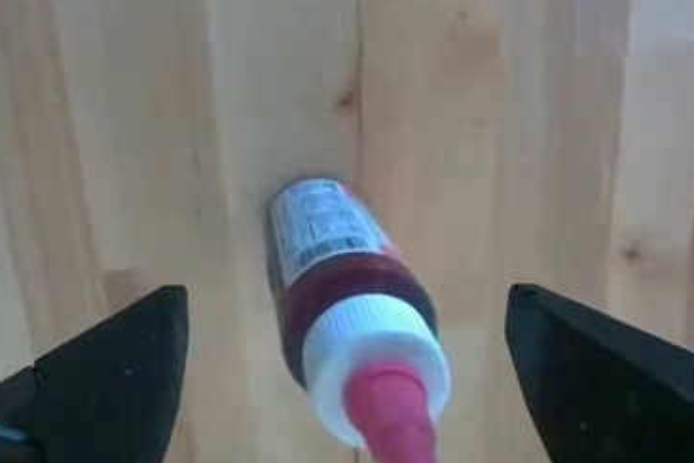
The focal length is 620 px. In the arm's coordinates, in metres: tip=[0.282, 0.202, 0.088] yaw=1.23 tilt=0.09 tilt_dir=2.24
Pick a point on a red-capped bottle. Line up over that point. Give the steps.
Red-capped bottle: pixel (353, 331)
Spot straight below the gripper: (354, 286)
Error right in the picture ≈ -0.001 m
Error up in the picture ≈ -0.003 m
Picture right, in the arm's axes = (cos(yaw), sin(yaw)) = (cos(1.23), sin(1.23)) = (0.334, 0.942)
Picture up, in the arm's axes = (-sin(yaw), cos(yaw)) = (-0.942, 0.334)
Move = error right × picture right + error up × picture up = -0.001 × (0.334, 0.942) + (-0.003) × (-0.942, 0.334) = (0.002, -0.002) m
New position = tip + move = (0.282, 0.202) + (0.002, -0.002) = (0.284, 0.200) m
Length of the move = √(0.002² + (-0.002)²) = 0.003 m
Lined up before moving (within 0.02 m)? 0.003 < 0.02, so yes
